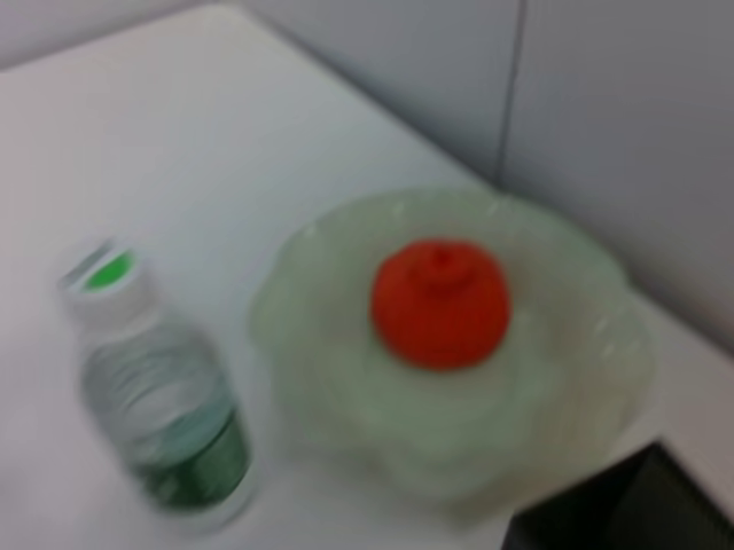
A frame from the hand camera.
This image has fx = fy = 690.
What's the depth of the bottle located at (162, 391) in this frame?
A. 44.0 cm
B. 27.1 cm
B
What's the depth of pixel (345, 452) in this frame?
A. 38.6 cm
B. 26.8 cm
A
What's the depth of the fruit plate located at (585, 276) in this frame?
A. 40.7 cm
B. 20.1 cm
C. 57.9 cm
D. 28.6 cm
A
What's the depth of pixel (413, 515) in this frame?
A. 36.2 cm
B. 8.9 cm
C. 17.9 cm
A
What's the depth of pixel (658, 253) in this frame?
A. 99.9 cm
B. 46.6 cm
B
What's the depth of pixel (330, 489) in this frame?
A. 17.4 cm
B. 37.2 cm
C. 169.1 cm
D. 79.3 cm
B
